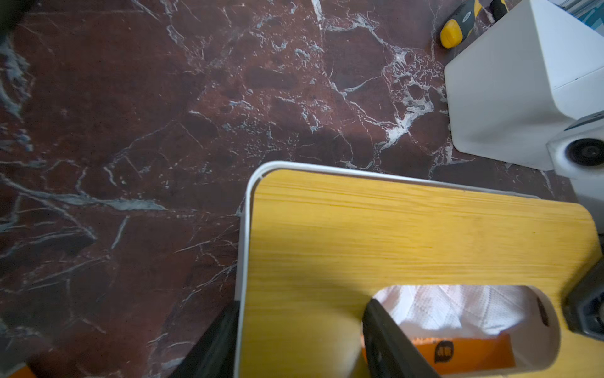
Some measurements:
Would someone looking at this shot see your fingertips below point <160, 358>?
No.

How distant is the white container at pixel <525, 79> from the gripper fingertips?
28.5 cm.

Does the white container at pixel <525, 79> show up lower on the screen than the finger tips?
No.

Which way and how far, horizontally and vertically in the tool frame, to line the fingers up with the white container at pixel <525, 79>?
Right: 21.7 cm, then up: 8.4 cm.

